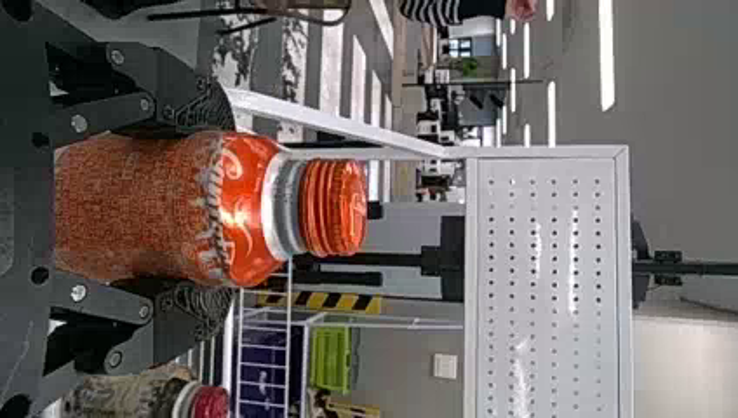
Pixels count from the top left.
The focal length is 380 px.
how far is it the surface at (451, 227) to the surface at (422, 289)
a: 0.4 m b: 0.7 m
b: 0.7 m
Is the surface at (702, 364) or the surface at (451, 227) the nearer one?
a: the surface at (702, 364) b: the surface at (451, 227)
b: the surface at (451, 227)
Where along the depth axis is the surface at (422, 289), counting from the camera?
a: 3.4 m b: 2.0 m
b: 2.0 m
I want to know how far the surface at (667, 377) is from the camera.
a: 1.2 m b: 1.8 m
b: 1.8 m
How far away does the surface at (267, 56) sit from the point where this was shot?
a: 1.2 m b: 2.4 m
b: 2.4 m
Quick one: depth of the surface at (301, 331)?
a: 0.9 m b: 4.0 m c: 1.9 m d: 8.2 m
c: 1.9 m
need distance the surface at (267, 56) to the surface at (375, 296)
a: 5.0 m b: 1.0 m c: 1.7 m d: 2.9 m
c: 1.7 m
